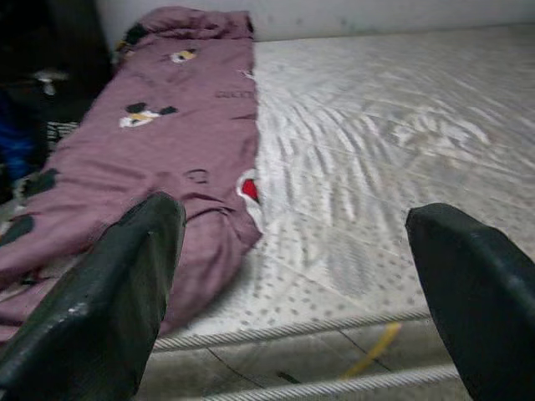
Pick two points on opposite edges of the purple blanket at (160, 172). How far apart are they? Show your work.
Real size ≈ 39.4 cm
Endpoints: (42, 174), (252, 171)
Size in the image = √((252 - 42)² + (174 - 171)²) = 210 px
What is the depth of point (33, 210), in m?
0.531
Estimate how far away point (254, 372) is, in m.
0.366
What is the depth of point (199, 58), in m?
1.156
